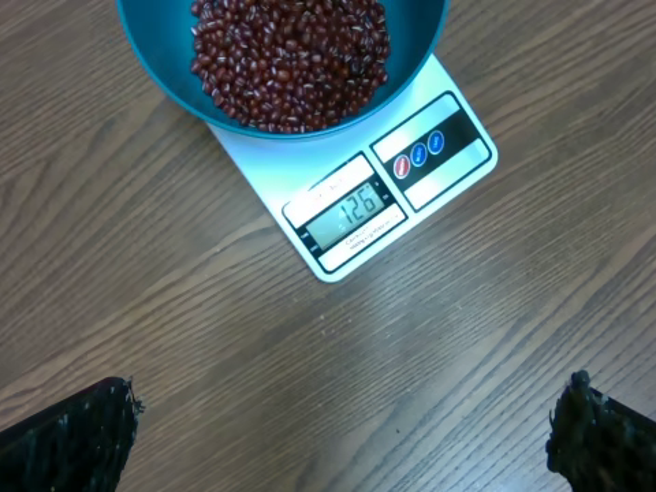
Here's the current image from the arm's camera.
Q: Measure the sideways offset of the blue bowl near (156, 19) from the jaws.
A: About 10.8 centimetres left, I think.
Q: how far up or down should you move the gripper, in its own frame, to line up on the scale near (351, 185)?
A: Shift 2.2 centimetres down.
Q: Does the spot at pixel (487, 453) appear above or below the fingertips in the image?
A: In the image, the spot at pixel (487, 453) is below the fingertips.
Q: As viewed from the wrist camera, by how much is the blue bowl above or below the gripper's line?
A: Nudge it 7.8 centimetres up.
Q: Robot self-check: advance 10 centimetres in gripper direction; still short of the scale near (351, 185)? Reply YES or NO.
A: YES
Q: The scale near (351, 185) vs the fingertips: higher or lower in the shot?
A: The scale near (351, 185) is higher in the shot.
